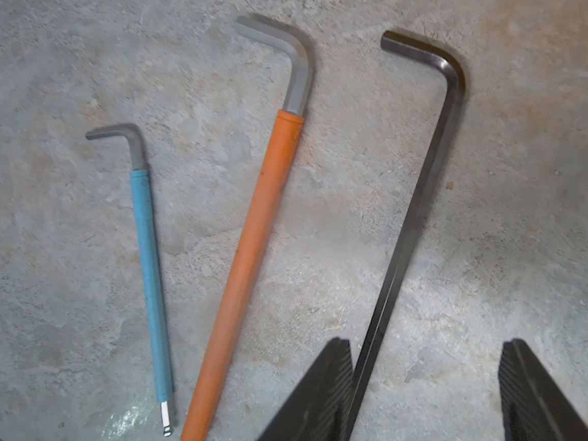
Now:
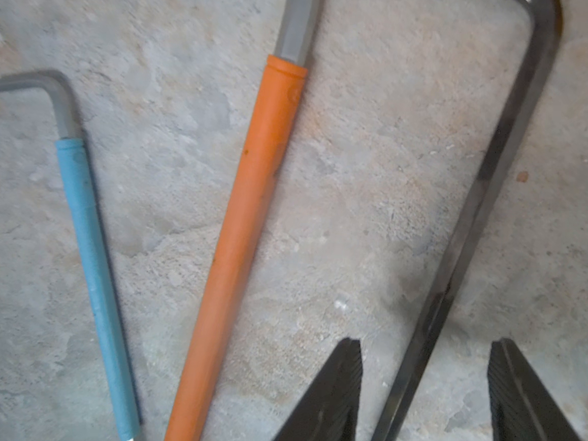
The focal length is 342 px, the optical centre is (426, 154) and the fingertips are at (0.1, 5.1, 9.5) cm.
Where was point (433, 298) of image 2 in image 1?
[389, 277]
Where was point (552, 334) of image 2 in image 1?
[477, 299]
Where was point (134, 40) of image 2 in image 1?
[188, 102]
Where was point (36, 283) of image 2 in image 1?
[102, 279]
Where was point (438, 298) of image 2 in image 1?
[394, 275]
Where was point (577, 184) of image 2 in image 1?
[486, 189]
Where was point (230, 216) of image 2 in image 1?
[249, 221]
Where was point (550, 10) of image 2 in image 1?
[456, 77]
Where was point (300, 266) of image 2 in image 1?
[297, 256]
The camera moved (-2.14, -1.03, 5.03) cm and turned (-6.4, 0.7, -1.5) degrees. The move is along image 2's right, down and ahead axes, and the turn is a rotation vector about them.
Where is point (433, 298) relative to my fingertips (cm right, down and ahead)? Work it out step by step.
Match in image 1: (389, 277)
Lens distortion: small
Without the rotation = (389, 277) rotated by (6.4, -0.7, 1.5) degrees = (383, 234)
Disparity in y = 234 - 298 = -64 px
Pixels from centre = 234 - 154 = 80 px
Depth = (focal length * move down - pixels from centre * move ahead) / disparity = (342 * (-1.03) - 80 * 5.03) / (-64) = (-352.26 - 402.4) / (-64) = -754.66 / (-64) = 11.8 cm
Right of the camera ~ 0.2 cm
Down from the camera ~ 4.6 cm
From the fingertips = (right, down, depth) - fingertips = (0.2, 4.6, 11.8) - (0.1, 5.1, 9.5) = (0.1, -0.5, 2.3) cm
Would the fingertips close on that exact spot? no
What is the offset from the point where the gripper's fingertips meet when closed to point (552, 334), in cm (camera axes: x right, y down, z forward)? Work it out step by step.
Match in image 1: (477, 299)
Lens distortion: small
Without the rotation = (477, 299) rotated by (6.4, -0.7, 1.5) degrees = (468, 257)
Disparity in x = 468 - 552 = -84 px
Pixels from centre = 468 - 426 = 42 px
Depth = (focal length * move right - pixels from centre * move ahead) / disparity = (342 * (-2.14) - 42 * 5.03) / (-84) = (-731.88 - 211.26) / (-84) = -943.14 / (-84) = 11.2 cm
Right of the camera ~ 4.1 cm
Down from the camera ~ 5.5 cm
From the fingertips = (right, down, depth) - fingertips = (4.1, 5.5, 11.2) - (0.1, 5.1, 9.5) = (4.0, 0.4, 1.7) cm
Would the fingertips close on that exact spot? maybe
